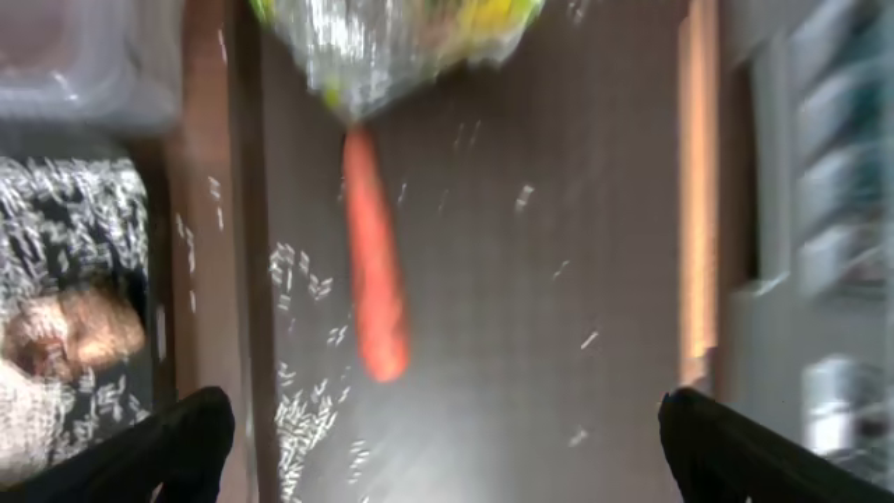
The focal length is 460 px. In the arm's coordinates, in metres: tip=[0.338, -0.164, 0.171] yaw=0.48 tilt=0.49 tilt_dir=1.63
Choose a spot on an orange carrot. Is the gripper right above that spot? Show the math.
Orange carrot: at (373, 266)
Going straight down, the gripper lands at: (390, 311)
Error right in the picture: about -0.008 m
Error up in the picture: about 0.023 m
Picture right, in the arm's axes = (cos(yaw), sin(yaw)) = (cos(0.48), sin(0.48)) = (0.887, 0.462)
Picture up, in the arm's axes = (-sin(yaw), cos(yaw)) = (-0.462, 0.887)
Move = error right * picture right + error up * picture up = -0.008 * (0.887, 0.462) + 0.023 * (-0.462, 0.887) = (-0.018, 0.017) m
Goal = tip + move = (0.338, -0.164) + (-0.018, 0.017) = (0.320, -0.147) m
Length of the move = sqrt((-0.018)^2 + 0.017^2) = 0.025 m
Lined up (within 0.02 m)? 0.025 >= 0.02, so no
